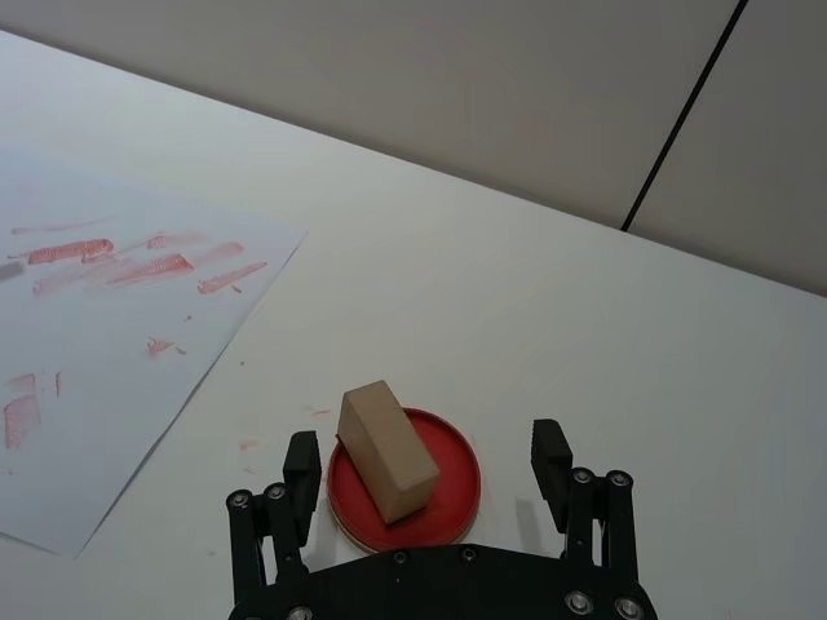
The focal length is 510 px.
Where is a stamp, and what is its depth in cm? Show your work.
Pixel: (385, 450)
Endpoints: (353, 389), (419, 510)
Size in the image = sqrt((419 - 353)^2 + (510 - 389)^2) = 138 px
Real size: about 5.5 cm
Distance = focal length * real size / size in the image = 510 * 5.5 / 138 = 20.3 cm
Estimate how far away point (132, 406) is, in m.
0.232
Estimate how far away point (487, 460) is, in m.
0.244
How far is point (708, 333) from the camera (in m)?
0.335
